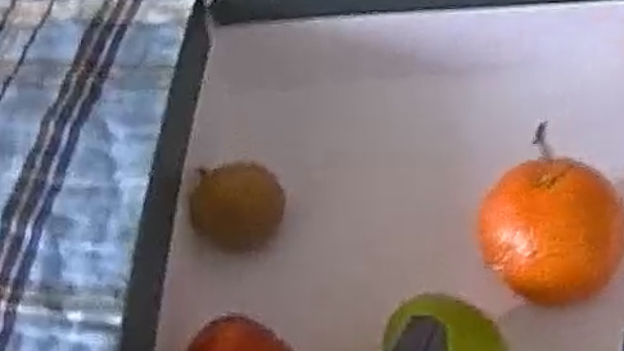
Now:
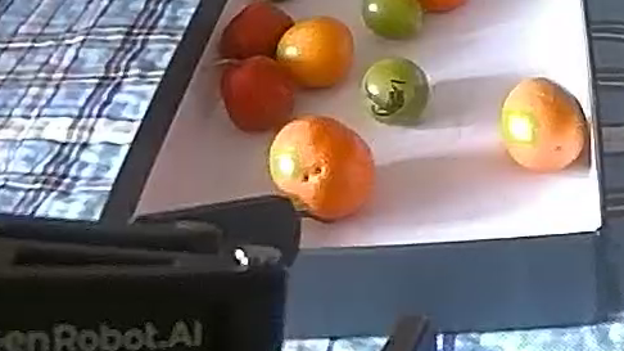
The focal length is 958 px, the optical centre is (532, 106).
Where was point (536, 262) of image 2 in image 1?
out of view
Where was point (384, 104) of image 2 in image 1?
out of view
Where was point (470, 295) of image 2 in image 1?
out of view
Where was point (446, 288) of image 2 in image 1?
out of view
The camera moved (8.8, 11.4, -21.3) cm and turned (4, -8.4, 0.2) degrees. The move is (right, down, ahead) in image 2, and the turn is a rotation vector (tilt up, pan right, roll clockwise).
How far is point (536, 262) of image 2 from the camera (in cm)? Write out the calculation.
Match in image 1: out of view, so can't triangulate
Depth by eye ≈ 28.3 cm
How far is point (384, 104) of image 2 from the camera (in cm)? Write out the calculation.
Match in image 1: out of view, so can't triangulate
Depth by eye ≈ 37.3 cm
